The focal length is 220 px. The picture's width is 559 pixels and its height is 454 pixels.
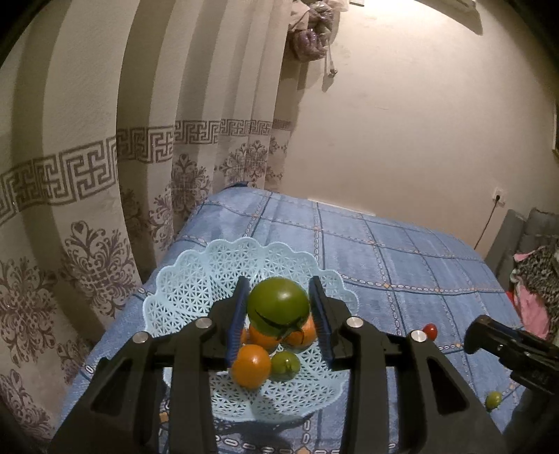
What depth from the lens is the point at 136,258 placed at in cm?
31.6

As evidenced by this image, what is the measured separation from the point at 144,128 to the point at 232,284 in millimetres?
237

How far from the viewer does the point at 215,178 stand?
0.599 metres

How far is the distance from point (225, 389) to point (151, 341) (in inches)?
5.28

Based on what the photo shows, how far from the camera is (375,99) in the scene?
90.9 centimetres

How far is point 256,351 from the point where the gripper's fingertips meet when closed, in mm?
89

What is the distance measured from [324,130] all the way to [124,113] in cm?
103.4

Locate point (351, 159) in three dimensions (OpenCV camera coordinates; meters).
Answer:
(0.409, -0.386, 1.088)

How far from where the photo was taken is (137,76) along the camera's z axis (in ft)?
0.591

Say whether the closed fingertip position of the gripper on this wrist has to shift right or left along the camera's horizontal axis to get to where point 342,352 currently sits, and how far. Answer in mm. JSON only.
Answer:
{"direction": "right", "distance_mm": 24}

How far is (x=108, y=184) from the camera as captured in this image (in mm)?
161

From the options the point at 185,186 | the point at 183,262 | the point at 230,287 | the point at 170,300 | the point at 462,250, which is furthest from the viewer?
the point at 462,250

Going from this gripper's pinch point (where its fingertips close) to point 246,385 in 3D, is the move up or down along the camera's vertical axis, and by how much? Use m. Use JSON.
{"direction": "down", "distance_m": 0.102}

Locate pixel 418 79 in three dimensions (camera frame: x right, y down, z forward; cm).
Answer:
(78.3, -83.7, 77.9)

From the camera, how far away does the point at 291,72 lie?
88.0 centimetres

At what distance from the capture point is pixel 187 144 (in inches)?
15.11

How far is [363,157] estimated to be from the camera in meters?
1.068

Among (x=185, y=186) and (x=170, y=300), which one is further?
(x=185, y=186)

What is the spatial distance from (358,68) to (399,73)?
244 mm

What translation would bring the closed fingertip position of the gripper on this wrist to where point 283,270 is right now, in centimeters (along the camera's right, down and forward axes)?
(0.8, 1.9, 14.8)

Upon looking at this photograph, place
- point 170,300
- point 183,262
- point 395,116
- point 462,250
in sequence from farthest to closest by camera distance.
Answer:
1. point 395,116
2. point 462,250
3. point 183,262
4. point 170,300

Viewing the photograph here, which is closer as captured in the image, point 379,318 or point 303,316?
point 303,316

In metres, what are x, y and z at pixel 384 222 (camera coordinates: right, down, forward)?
(0.302, -0.019, 0.556)

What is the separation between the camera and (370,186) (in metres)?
1.131

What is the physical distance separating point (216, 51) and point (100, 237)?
38.8 centimetres

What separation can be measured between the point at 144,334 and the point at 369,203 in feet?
4.182

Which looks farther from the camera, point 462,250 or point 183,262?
point 462,250
